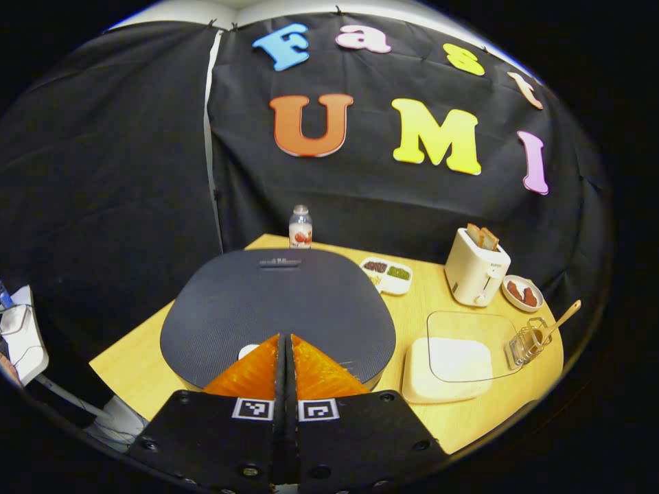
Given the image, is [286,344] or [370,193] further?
[370,193]

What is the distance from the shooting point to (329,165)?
0.73 meters

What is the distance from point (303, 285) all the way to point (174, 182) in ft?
2.54

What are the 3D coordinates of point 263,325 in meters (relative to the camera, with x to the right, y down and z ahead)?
(-0.054, 0.077, 0.170)

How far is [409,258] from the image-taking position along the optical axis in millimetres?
808

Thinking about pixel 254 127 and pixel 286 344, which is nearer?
pixel 286 344

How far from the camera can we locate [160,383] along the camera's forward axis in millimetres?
195

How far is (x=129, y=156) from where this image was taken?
1.476 feet

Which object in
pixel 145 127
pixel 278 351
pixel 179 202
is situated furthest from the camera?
pixel 179 202

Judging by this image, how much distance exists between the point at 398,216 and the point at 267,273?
2.058ft

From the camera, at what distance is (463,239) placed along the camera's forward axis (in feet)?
1.71

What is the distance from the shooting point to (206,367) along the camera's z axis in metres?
0.12

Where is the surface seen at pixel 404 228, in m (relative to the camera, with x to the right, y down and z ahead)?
(0.277, -0.077, 0.768)

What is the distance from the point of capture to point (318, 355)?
0.12m

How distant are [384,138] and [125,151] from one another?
90.7 cm

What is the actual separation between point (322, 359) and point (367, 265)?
1.813 feet

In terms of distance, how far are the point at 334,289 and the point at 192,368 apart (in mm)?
160

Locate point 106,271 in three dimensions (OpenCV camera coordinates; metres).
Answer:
(-0.795, 0.101, 0.476)

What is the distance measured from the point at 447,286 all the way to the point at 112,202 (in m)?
1.13

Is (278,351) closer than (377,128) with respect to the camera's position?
Yes

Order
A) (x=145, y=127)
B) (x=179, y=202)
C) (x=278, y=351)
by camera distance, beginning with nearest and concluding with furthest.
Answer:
1. (x=278, y=351)
2. (x=145, y=127)
3. (x=179, y=202)

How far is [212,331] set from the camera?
0.500ft

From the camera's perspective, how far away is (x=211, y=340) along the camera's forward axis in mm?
143
